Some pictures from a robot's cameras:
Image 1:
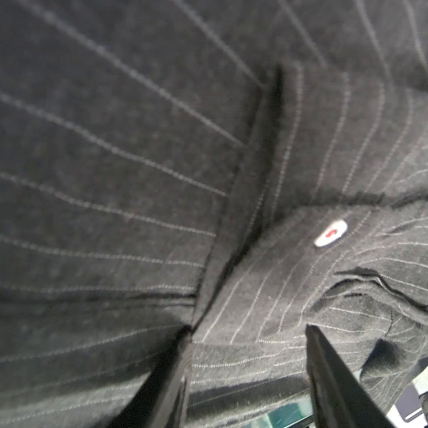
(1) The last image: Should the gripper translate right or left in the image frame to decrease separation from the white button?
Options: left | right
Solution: right
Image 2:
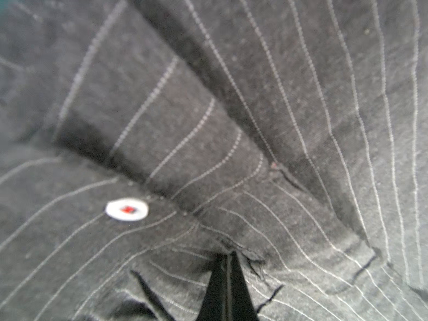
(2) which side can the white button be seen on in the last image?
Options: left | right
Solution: left
